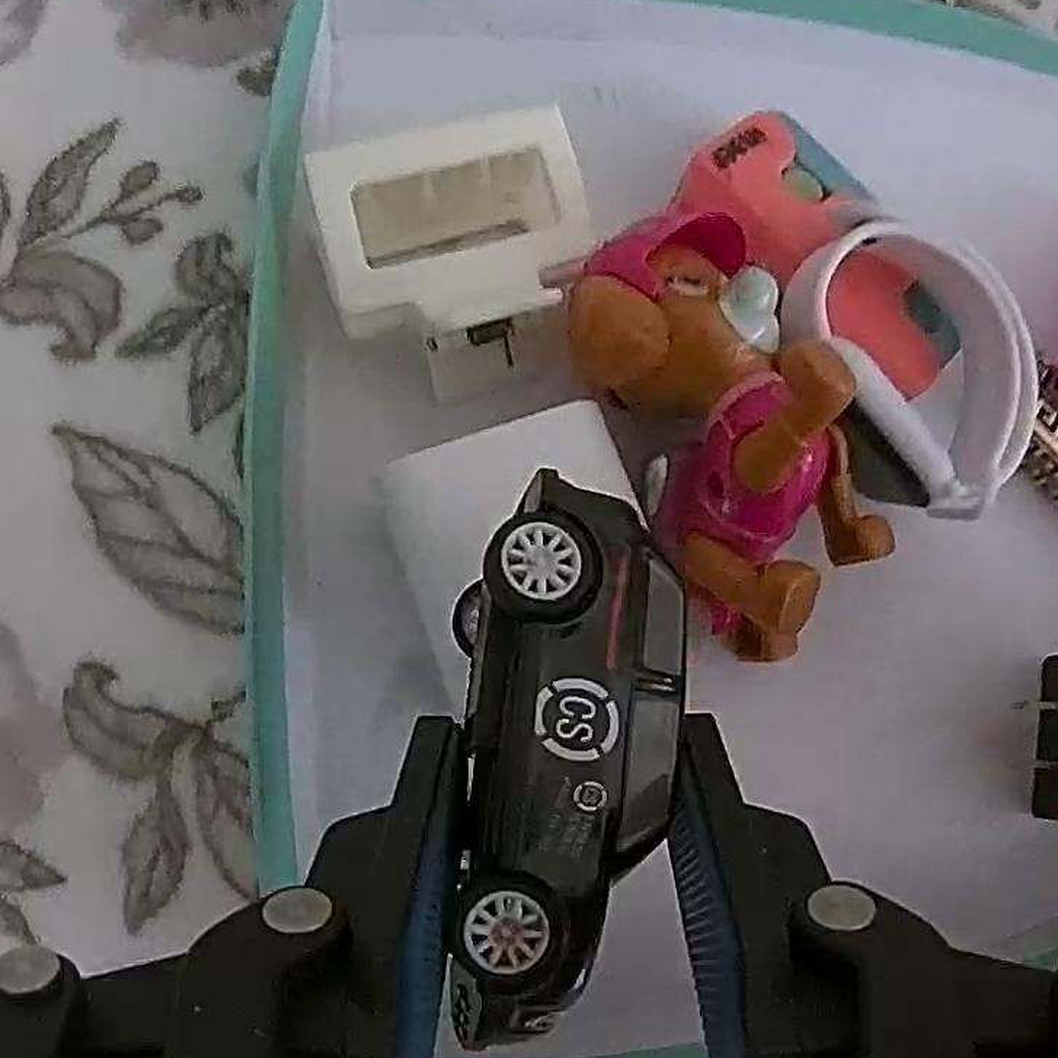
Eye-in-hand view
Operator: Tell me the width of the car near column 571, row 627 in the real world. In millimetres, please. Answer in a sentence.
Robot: A gripper closing on the car near column 571, row 627 needs an opening of about 24 mm.
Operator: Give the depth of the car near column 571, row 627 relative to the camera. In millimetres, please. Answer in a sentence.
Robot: The depth of the car near column 571, row 627 is 105 mm.
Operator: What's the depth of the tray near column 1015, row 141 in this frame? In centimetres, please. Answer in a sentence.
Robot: The tray near column 1015, row 141 has a depth from the camera of 21.9 cm.
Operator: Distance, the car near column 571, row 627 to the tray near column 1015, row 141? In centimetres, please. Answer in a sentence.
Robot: Measured in 3D, the distance from the car near column 571, row 627 to the tray near column 1015, row 141 is 21.3 cm.
